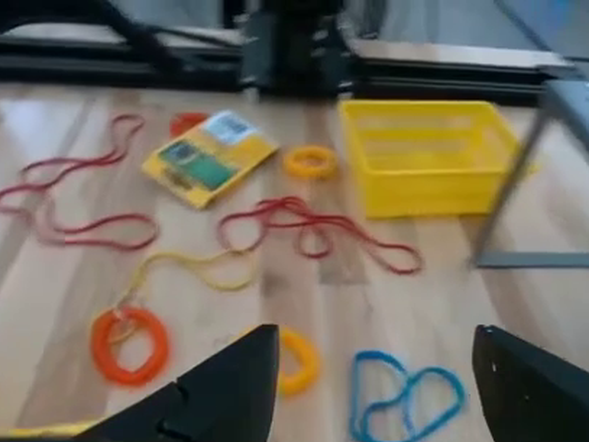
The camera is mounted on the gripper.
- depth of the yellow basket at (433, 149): 0.483 m
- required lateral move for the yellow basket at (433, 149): right
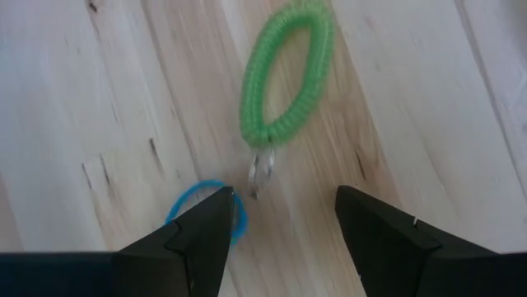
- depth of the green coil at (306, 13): 0.092 m
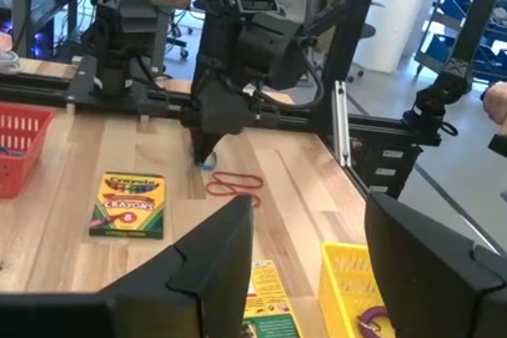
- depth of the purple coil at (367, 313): 0.382 m
